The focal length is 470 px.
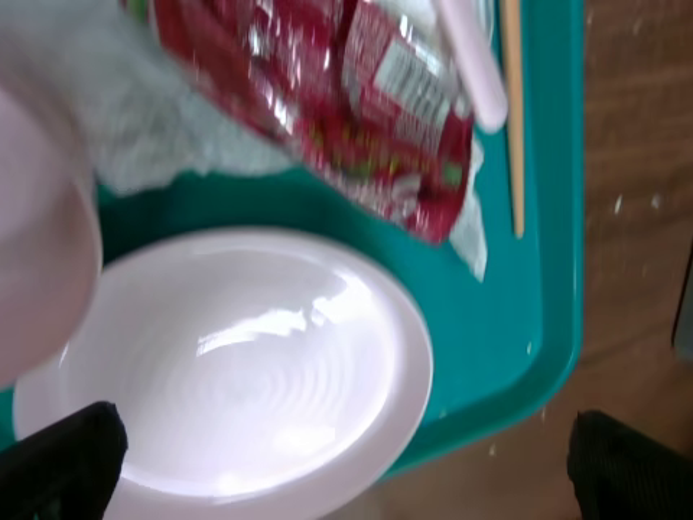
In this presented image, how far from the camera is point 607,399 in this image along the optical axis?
33.0cm

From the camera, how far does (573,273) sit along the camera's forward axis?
0.24m

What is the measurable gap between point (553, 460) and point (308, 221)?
10.93 inches

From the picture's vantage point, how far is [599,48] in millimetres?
206

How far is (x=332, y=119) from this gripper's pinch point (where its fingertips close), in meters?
0.10

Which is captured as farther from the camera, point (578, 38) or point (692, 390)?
point (692, 390)

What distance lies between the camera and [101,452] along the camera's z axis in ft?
0.29

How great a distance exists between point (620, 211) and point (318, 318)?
0.570ft

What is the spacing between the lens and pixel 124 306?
193 millimetres

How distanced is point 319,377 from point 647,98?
212mm

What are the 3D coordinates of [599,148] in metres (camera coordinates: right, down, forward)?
(0.126, -0.056, 0.231)

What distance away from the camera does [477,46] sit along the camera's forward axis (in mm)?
174

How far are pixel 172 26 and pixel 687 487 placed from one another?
0.15 metres

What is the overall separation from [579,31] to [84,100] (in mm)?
184

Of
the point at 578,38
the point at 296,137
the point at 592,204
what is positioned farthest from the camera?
the point at 592,204

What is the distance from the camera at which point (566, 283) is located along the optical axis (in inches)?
9.81

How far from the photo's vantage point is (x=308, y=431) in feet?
0.85

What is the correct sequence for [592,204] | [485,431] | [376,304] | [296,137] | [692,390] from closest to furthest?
[296,137], [376,304], [592,204], [485,431], [692,390]

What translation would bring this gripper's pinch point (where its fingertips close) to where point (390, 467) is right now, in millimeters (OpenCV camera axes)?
(27, 88, 180)

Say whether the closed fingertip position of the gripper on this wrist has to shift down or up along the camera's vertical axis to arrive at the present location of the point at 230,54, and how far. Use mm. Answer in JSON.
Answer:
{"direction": "up", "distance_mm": 89}

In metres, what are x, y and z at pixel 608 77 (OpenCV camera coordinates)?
(0.121, -0.084, 0.214)

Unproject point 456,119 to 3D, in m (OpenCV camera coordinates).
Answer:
(0.042, -0.054, 0.179)

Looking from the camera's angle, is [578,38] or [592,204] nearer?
[578,38]

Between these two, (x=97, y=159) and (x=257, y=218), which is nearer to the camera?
(x=97, y=159)

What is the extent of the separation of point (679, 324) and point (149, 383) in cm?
33.0

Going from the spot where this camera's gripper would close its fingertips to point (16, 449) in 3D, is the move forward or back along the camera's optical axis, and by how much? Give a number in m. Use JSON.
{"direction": "back", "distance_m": 0.025}

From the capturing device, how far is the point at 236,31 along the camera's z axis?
12.4cm
